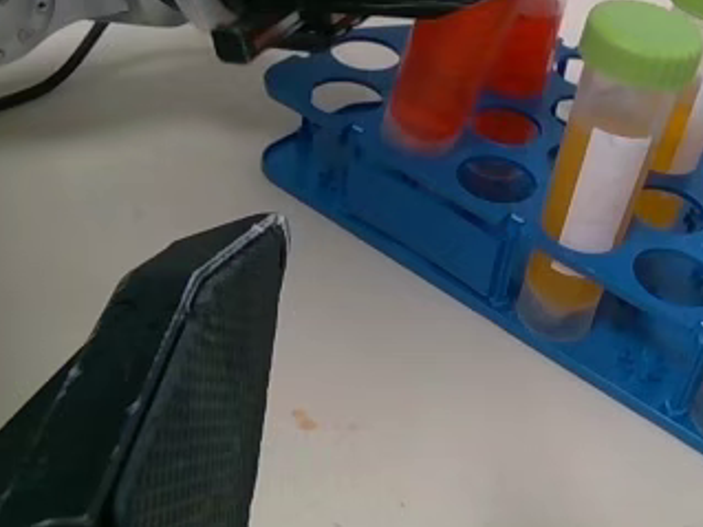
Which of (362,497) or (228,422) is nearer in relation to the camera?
(228,422)

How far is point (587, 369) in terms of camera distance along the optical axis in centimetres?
27.8

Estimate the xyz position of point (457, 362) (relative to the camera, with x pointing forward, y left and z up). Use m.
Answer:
(0.284, -0.035, -0.032)

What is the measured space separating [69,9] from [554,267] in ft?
0.62

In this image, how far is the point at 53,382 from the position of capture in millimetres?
72

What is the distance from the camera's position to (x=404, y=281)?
0.31m

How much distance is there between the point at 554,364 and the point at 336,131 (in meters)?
0.11

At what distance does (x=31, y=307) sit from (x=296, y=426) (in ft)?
0.31

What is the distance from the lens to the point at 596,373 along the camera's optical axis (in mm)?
277

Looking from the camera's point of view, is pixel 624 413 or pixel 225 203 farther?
pixel 225 203

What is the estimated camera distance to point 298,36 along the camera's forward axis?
12.16 inches

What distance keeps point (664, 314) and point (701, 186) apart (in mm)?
74

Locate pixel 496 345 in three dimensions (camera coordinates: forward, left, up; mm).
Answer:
(292, -50, -27)

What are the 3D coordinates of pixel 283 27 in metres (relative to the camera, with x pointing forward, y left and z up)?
(0.297, 0.023, 0.081)

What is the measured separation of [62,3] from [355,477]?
0.19 m

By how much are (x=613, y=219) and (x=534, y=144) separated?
61 mm

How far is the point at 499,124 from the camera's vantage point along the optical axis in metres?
0.33

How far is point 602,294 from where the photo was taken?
27.9cm

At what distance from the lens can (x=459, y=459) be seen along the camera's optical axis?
25.5 centimetres

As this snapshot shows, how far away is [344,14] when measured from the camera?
281 millimetres

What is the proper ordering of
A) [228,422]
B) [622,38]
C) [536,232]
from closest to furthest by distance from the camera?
[228,422], [622,38], [536,232]

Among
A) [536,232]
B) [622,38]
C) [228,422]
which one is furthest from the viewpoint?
[536,232]

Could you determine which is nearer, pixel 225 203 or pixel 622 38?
pixel 622 38
